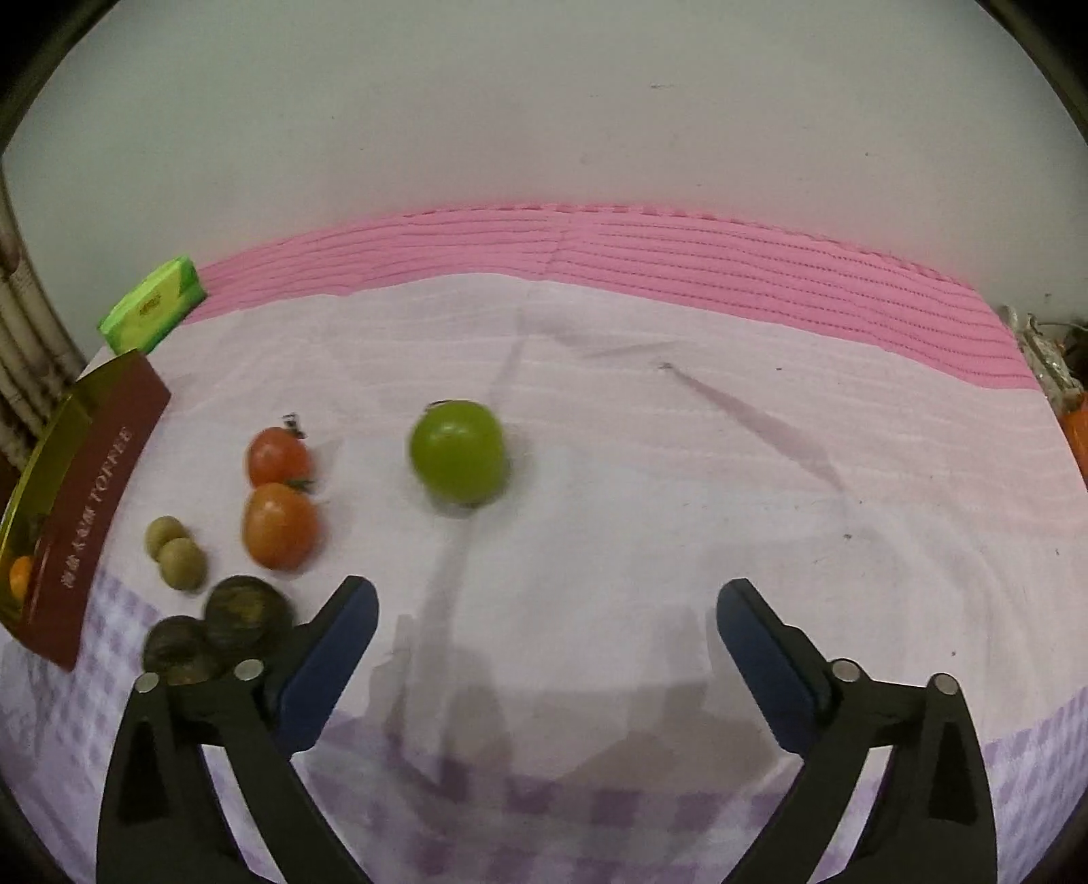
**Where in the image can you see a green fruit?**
(457, 451)

